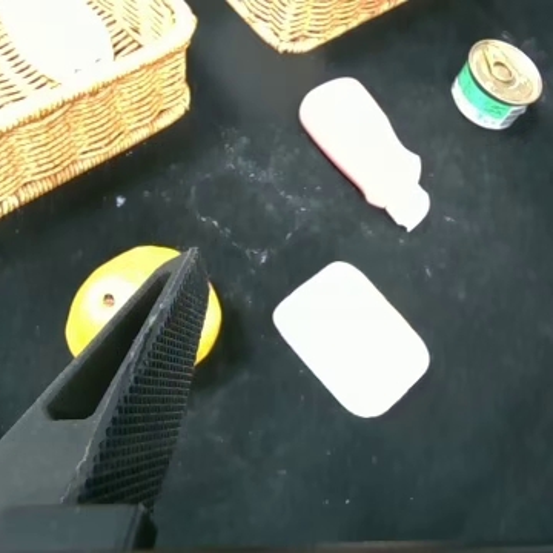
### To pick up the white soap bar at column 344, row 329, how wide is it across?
Best guess: 8.7 cm.

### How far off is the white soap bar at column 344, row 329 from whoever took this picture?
Around 29.4 cm.

